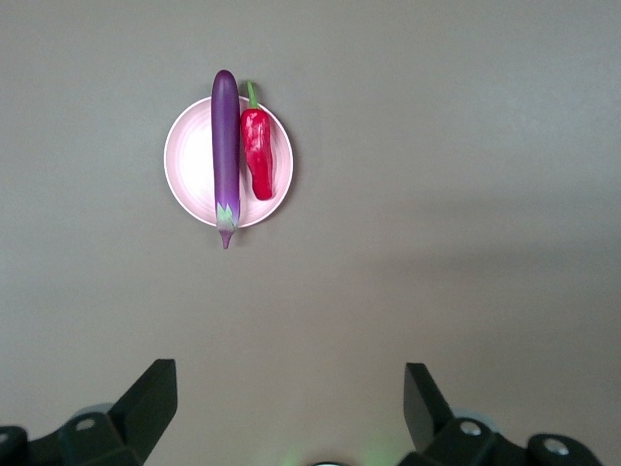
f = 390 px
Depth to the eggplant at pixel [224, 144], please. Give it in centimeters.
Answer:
The depth is 54.9 centimeters.
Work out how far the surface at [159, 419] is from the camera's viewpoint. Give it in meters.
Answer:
It's 0.136 meters away.
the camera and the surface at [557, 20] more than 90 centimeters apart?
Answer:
No.
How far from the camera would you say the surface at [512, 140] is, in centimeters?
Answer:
57.6 centimeters or so.
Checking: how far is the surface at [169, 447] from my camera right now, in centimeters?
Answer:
About 71.3 centimeters from the camera.
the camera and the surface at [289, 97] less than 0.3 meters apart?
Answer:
No.
